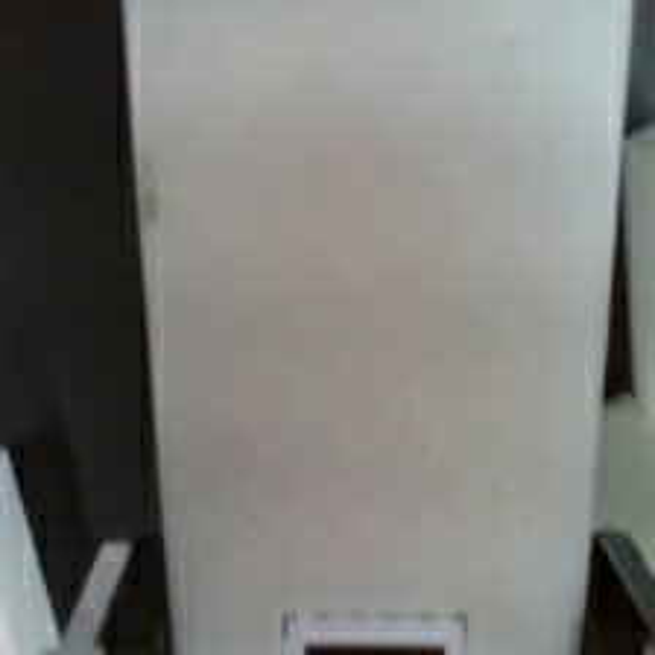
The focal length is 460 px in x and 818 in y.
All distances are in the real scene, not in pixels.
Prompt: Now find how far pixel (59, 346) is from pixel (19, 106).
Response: Somewhere around 7.2 cm.

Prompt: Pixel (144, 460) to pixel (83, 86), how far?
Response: About 11.8 cm.

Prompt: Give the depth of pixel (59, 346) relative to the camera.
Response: About 25.3 cm.

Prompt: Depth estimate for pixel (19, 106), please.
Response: About 23.4 cm from the camera.

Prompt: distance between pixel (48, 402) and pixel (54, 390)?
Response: Best guess: 0.5 cm.

